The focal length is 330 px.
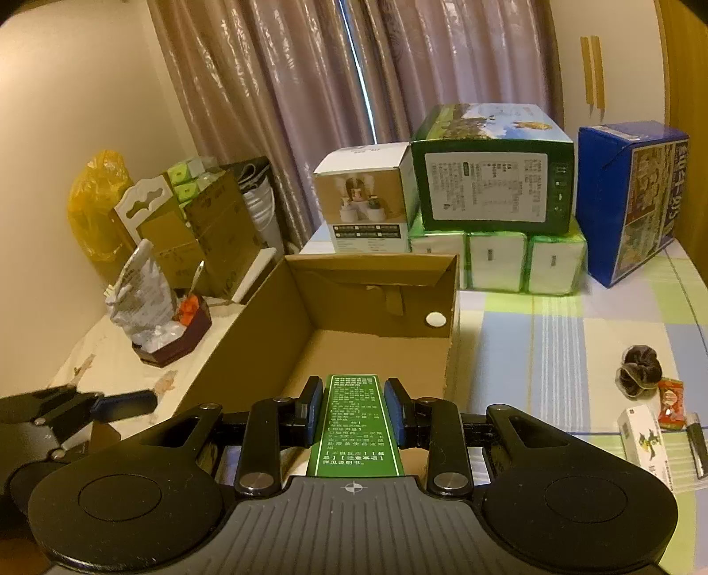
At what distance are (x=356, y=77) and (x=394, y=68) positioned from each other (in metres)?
0.167

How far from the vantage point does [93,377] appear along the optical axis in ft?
3.292

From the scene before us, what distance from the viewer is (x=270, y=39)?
1.113m

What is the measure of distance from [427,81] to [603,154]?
1.089 m

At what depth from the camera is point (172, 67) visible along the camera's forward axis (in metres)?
1.286

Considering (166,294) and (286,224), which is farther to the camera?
(286,224)

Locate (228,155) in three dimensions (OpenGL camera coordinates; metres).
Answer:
(-0.720, 0.876, -1.692)

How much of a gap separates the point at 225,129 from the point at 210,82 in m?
0.304

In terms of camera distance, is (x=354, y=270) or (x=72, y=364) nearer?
(x=354, y=270)

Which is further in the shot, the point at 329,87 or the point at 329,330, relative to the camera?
the point at 329,87

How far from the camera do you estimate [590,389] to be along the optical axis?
12.18 inches

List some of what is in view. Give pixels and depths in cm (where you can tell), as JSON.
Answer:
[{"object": "orange packet", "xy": [670, 403]}, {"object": "green carton", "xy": [490, 177], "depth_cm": 36.2}, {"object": "small white box", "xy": [644, 439]}, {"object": "open cardboard box", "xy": [372, 310], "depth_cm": 42.7}, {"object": "blue box", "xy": [628, 199], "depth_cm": 31.1}, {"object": "dark scrunchie", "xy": [640, 369]}]

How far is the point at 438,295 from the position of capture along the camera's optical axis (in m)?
0.379

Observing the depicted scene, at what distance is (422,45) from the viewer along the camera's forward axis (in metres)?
1.019

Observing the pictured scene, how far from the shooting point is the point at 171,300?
1.067 metres

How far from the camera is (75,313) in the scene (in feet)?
3.904

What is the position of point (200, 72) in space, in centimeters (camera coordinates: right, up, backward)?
(-82.5, 127.5, -133.4)

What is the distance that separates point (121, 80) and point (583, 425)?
85.91 inches
